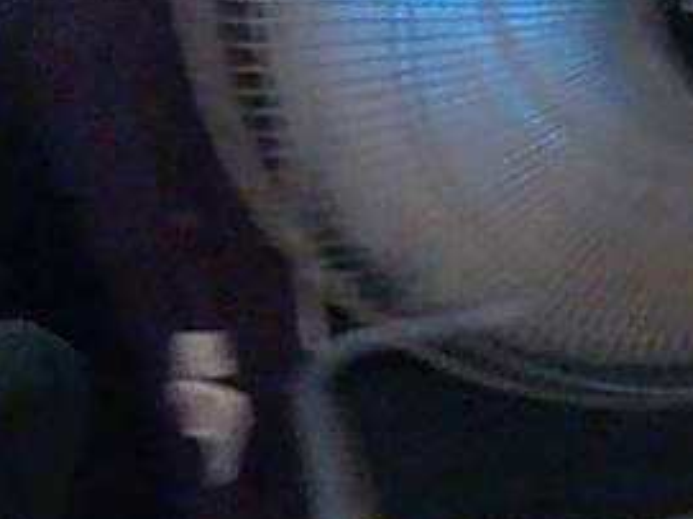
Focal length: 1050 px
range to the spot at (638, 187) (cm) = 47.8
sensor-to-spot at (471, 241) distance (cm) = 50.2
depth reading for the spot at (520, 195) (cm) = 48.3
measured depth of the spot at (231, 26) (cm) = 45.6
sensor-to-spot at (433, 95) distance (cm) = 45.7
